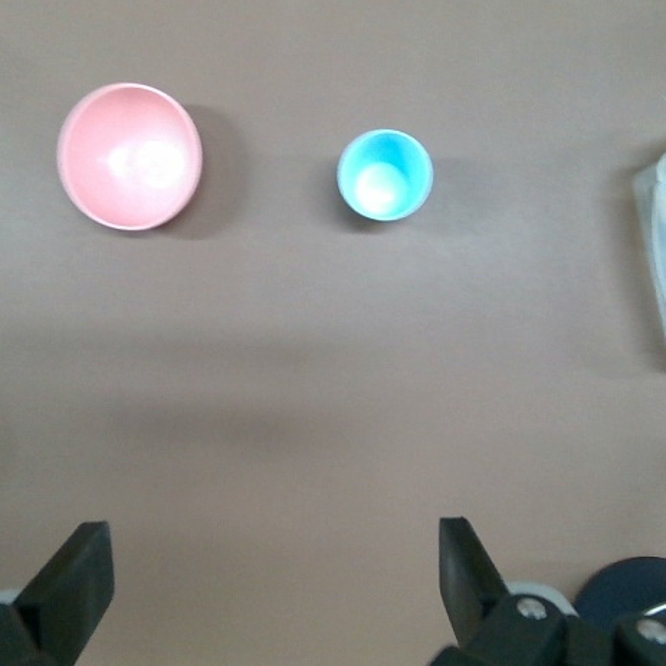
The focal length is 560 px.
Move the jaws to point at the blue bowl @ (x=386, y=166): how far each way in m?
0.085 meters right / 0.168 meters up
Determine the axial distance between the fingertips and the blue bowl @ (x=386, y=166). Use m.
~0.401 meters
